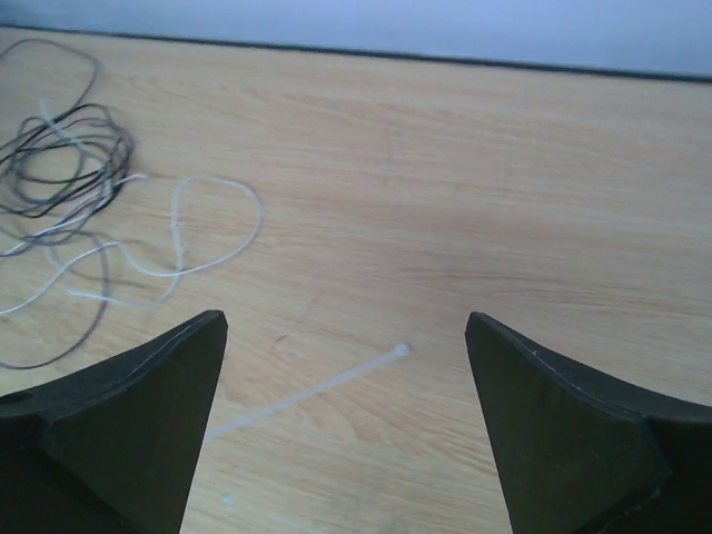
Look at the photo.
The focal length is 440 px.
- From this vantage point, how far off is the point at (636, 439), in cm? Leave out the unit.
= 6.3
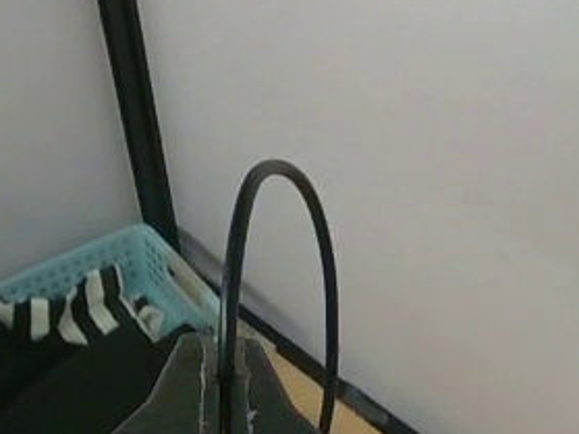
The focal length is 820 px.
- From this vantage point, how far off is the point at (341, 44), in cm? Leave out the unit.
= 60.9
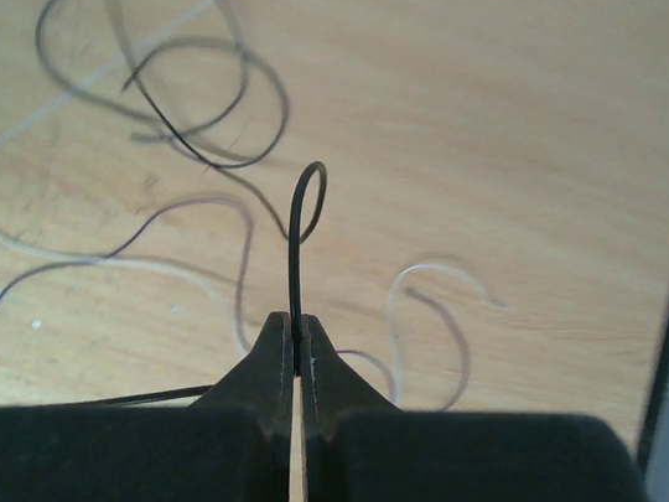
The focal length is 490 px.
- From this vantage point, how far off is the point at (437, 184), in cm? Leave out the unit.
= 38.9
